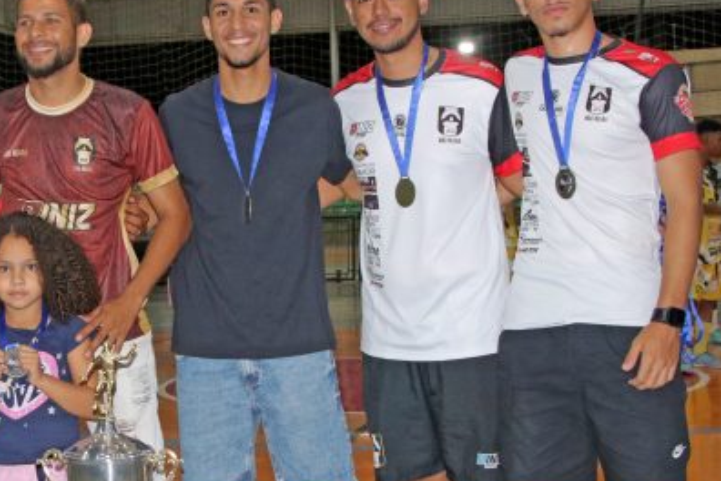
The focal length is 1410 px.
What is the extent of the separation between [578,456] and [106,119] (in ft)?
4.75

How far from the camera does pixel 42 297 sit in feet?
11.0

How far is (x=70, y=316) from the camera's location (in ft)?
11.1

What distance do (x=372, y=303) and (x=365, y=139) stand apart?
1.43 ft

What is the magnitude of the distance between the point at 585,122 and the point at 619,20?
77.2 ft

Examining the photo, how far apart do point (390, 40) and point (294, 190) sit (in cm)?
46

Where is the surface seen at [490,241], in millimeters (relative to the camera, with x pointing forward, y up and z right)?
(3724, -4, 332)

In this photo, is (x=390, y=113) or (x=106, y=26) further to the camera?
(x=106, y=26)

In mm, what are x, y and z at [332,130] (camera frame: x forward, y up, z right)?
(3765, 291, -77)

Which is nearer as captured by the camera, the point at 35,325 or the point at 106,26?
the point at 35,325

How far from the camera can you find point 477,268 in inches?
145

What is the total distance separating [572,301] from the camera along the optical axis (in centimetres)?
343

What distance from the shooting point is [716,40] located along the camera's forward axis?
26454 millimetres

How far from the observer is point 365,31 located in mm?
3825

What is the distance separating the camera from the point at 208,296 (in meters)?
3.69

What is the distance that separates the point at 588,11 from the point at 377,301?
2.97 feet

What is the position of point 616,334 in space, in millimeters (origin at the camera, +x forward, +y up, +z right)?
(3418, -222, 595)

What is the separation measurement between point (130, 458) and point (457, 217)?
117 centimetres

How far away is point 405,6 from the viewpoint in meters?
3.75

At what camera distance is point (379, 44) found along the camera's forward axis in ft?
12.3
